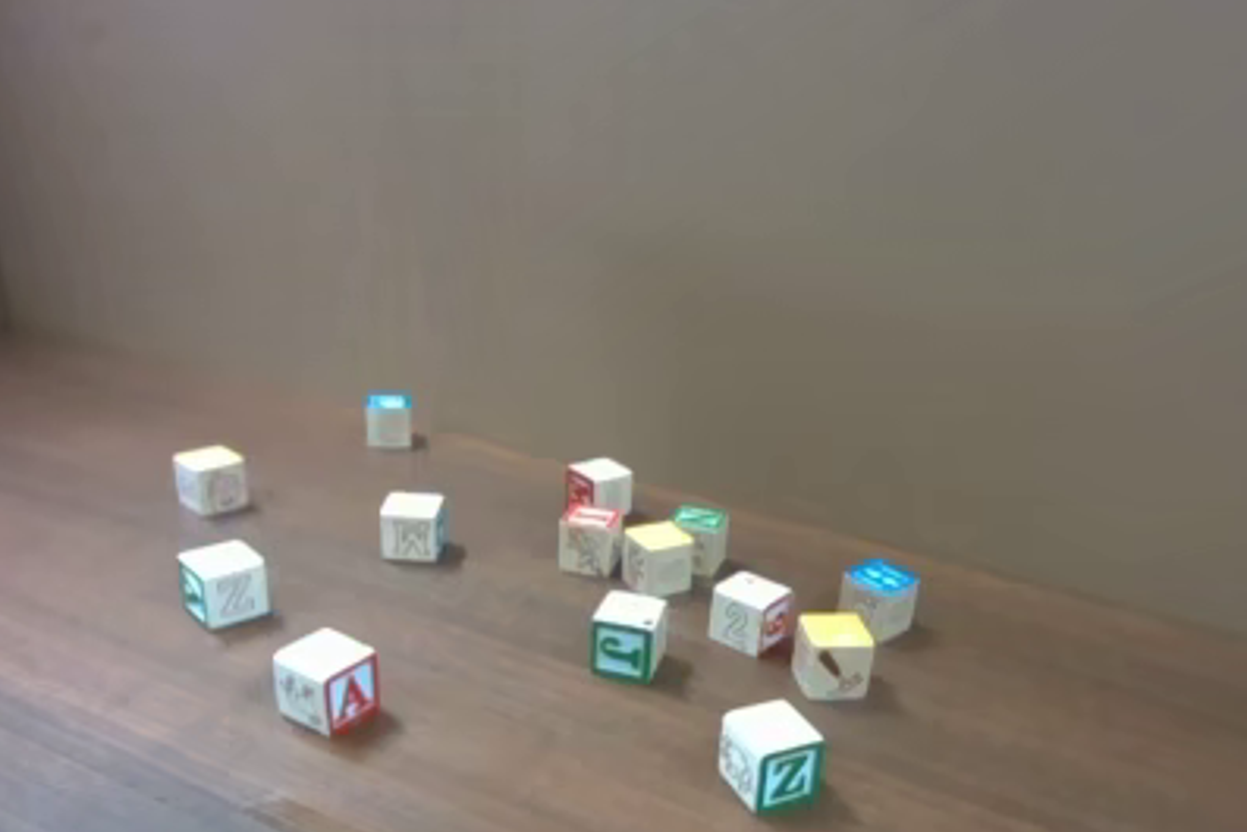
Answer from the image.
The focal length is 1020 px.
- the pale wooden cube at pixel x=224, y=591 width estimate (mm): 37
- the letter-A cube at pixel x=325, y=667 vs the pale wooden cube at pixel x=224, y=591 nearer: letter-A cube
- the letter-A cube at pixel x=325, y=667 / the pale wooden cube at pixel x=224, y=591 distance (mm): 104
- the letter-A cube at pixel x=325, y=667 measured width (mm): 41
